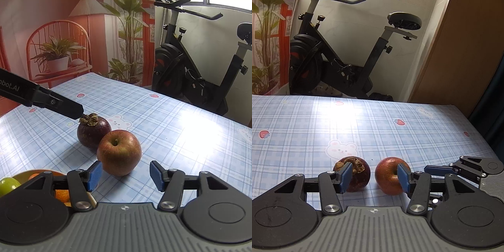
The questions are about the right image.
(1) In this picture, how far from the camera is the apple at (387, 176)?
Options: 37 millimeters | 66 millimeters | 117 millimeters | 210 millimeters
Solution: 210 millimeters
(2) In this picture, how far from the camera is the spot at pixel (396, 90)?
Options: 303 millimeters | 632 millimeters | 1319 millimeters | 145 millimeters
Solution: 1319 millimeters
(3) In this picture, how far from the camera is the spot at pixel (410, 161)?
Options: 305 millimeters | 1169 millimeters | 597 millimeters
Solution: 305 millimeters
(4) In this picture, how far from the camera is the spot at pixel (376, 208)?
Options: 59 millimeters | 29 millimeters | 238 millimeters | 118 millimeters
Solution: 59 millimeters
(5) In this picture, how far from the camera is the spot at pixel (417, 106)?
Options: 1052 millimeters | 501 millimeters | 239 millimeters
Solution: 501 millimeters
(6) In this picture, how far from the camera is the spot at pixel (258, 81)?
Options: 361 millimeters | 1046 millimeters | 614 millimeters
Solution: 614 millimeters
